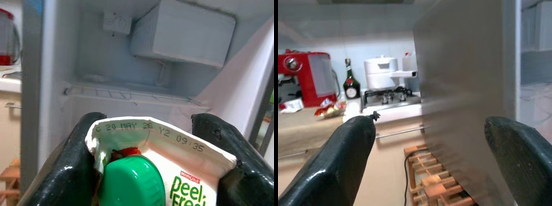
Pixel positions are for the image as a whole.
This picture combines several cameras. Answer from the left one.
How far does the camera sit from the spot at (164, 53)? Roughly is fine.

0.37 m

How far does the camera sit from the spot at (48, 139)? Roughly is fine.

0.26 m

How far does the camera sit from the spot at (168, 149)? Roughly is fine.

0.07 m

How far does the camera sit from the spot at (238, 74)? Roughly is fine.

0.37 m

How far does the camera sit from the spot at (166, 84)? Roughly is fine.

0.65 m

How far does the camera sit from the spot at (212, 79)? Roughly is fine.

0.43 m

